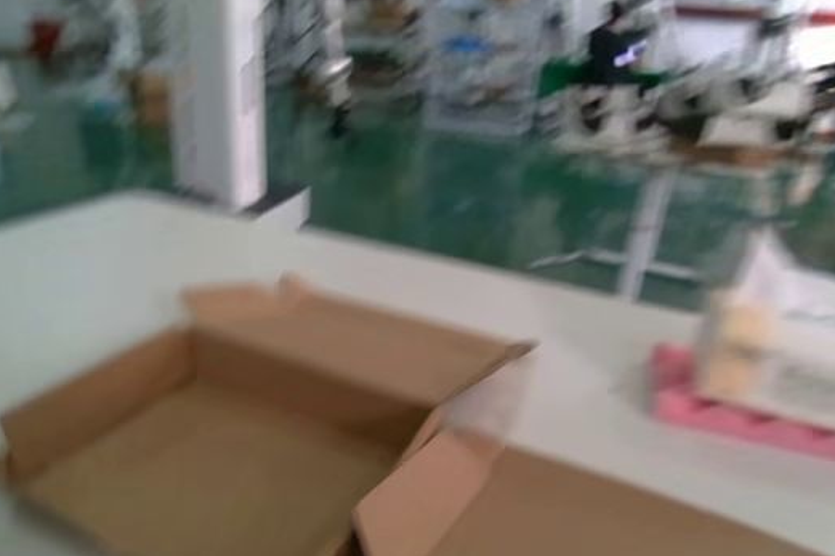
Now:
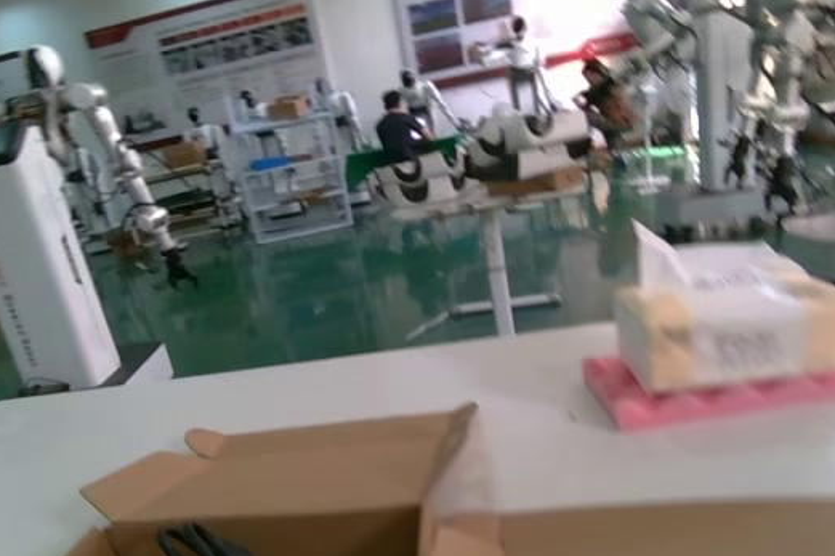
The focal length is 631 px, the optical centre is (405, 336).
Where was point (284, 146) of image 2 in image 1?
[490, 29]
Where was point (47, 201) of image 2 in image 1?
[246, 22]
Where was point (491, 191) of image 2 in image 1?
[672, 145]
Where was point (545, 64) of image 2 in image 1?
[809, 19]
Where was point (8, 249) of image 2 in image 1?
[201, 58]
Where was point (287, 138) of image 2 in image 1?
[496, 22]
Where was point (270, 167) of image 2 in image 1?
[468, 48]
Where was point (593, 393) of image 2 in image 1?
[646, 375]
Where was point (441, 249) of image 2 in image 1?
[606, 188]
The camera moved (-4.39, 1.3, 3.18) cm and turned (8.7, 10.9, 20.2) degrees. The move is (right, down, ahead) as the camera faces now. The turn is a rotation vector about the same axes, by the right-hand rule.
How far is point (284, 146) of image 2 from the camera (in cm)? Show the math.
Same point in image 1: (490, 29)
Lens distortion: small
Without the rotation = (490, 29) rotated by (-8.7, -10.9, -20.2) degrees = (281, 148)
Shift in x = 281 − 284 = -3 px, too small to triangulate
Depth ≈ 593.3 cm
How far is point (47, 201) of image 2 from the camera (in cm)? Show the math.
Same point in image 1: (246, 22)
Lens distortion: small
Without the rotation = (246, 22) rotated by (-8.7, -10.9, -20.2) degrees = (38, 207)
Shift in x = 38 − 47 = -9 px, too small to triangulate
Depth ≈ 208.6 cm
